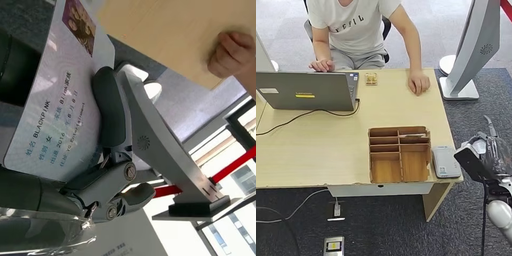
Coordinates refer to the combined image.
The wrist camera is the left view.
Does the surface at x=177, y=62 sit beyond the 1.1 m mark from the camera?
no
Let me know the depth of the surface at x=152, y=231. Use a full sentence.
The surface at x=152, y=231 is at a depth of 3.01 m.
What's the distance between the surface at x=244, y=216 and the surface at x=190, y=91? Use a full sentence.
The surface at x=190, y=91 lies at a distance from the surface at x=244, y=216 of about 2.30 m.
